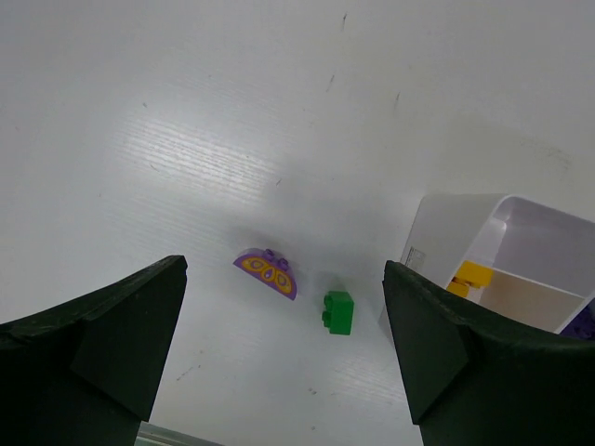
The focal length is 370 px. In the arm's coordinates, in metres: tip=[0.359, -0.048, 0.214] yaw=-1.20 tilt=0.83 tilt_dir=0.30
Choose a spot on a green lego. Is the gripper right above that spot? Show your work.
Green lego: pixel (337, 315)
Spot straight below the gripper: (274, 232)
Offset right in the picture ≈ 0.056 m
Offset up in the picture ≈ -0.073 m
Picture right, in the arm's axes = (cos(yaw), sin(yaw)) = (cos(-1.20), sin(-1.20)) = (0.362, -0.932)
Picture up, in the arm's axes = (-sin(yaw), cos(yaw)) = (0.932, 0.362)
Move = offset right × picture right + offset up × picture up = 0.056 × (0.362, -0.932) + (-0.073) × (0.932, 0.362) = (-0.048, -0.079) m
Goal = tip + move = (0.359, -0.048) + (-0.048, -0.079) = (0.311, -0.127) m
Distance to move = √((-0.048)² + (-0.079)²) = 0.092 m
Lined up (within 0.02 m)? 0.092 ≥ 0.02, so no
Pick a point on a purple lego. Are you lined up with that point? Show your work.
Purple lego: pixel (265, 265)
Spot straight below the gripper: (274, 232)
Offset right in the picture ≈ -0.009 m
Offset up in the picture ≈ -0.028 m
Picture right, in the arm's axes = (cos(yaw), sin(yaw)) = (cos(-1.20), sin(-1.20)) = (0.362, -0.932)
Picture up, in the arm's axes = (-sin(yaw), cos(yaw)) = (0.932, 0.362)
Move = offset right × picture right + offset up × picture up = -0.009 × (0.362, -0.932) + (-0.028) × (0.932, 0.362) = (-0.029, -0.002) m
Goal = tip + move = (0.359, -0.048) + (-0.029, -0.002) = (0.330, -0.050) m
Distance to move = √((-0.029)² + (-0.002)²) = 0.029 m
Lined up (within 0.02 m)? 0.029 ≥ 0.02, so no
